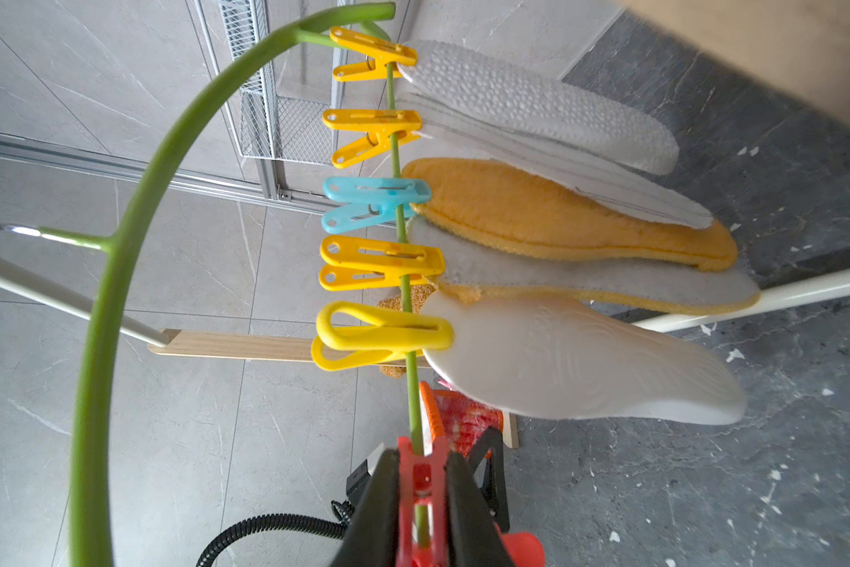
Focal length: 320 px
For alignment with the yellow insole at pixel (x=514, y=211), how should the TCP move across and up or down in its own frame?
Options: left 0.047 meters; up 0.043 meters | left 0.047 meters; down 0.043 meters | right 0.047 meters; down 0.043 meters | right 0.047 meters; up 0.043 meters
right 0.047 meters; up 0.043 meters
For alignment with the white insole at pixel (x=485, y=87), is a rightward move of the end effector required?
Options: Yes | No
Yes
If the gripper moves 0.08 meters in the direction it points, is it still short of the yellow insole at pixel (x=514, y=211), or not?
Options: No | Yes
Yes
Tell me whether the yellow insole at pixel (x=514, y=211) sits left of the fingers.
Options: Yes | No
No
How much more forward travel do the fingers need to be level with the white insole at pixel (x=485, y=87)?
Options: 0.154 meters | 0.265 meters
0.154 meters
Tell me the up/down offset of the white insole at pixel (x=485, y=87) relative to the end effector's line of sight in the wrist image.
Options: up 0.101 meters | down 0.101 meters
up 0.101 meters
